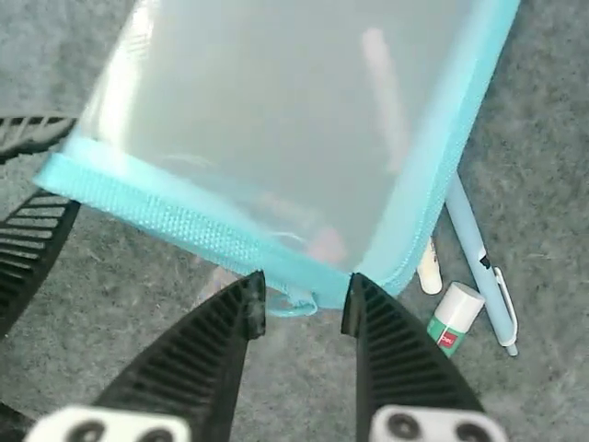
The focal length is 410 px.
depth to the white-and-green glue stick at x=451, y=318 (millimeters)	231
viewer distance to the light-blue pen at x=479, y=262 (millimeters)	229
distance between point x=507, y=226 and the light-blue pen at x=479, y=262 (millimeters)	26
depth of point x=29, y=174 (millimeters)	216
the white stick at x=428, y=267 depth (millimeters)	229
depth reading for point x=259, y=288 (millimeters)	120
point x=507, y=226 depth (from camera) (millimeters)	232
